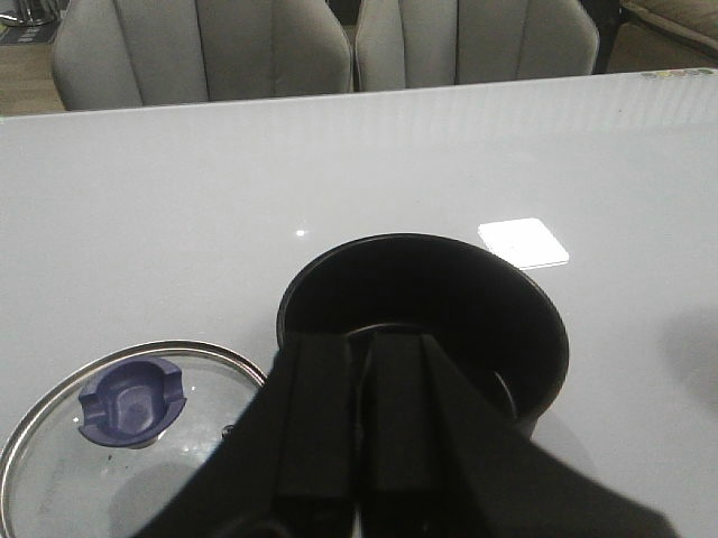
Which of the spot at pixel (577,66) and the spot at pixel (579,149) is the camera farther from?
The spot at pixel (577,66).

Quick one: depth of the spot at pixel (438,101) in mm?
Around 809 mm.

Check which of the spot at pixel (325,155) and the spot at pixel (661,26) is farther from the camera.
The spot at pixel (661,26).

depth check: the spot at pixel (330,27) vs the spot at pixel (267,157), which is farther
The spot at pixel (330,27).

